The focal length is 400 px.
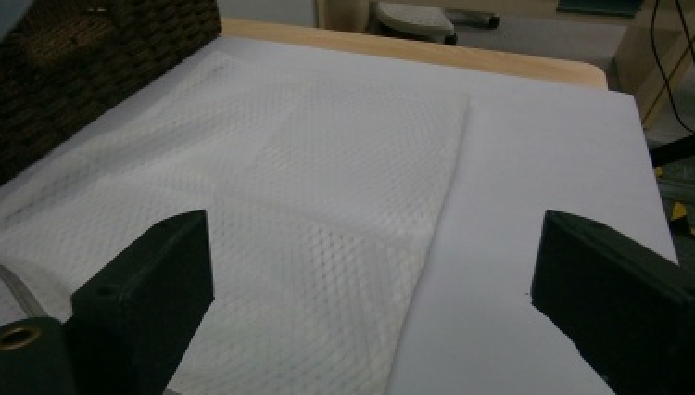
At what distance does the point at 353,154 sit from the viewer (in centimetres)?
30.5

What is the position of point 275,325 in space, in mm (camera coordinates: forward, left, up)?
(204, 37, -65)

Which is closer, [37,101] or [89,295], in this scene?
[89,295]

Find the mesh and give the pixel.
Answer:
(315,195)

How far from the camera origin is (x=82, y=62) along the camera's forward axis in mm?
324

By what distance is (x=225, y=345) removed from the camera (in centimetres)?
19.6

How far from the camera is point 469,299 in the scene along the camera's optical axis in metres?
0.21

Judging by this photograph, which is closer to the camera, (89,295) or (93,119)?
(89,295)

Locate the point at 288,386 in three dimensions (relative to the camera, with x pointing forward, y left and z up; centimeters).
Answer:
(18.1, 2.7, -8.6)

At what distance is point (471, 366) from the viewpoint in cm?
18.9

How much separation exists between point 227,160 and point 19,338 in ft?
0.82

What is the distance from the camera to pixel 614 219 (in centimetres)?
25.6

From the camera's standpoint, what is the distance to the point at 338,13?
1.56 meters

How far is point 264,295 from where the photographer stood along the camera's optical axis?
0.710ft

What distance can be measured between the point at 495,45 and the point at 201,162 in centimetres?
171.3

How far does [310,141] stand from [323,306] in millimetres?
148

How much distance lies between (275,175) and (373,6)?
172.2 cm

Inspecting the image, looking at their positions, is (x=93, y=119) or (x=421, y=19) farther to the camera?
(x=421, y=19)
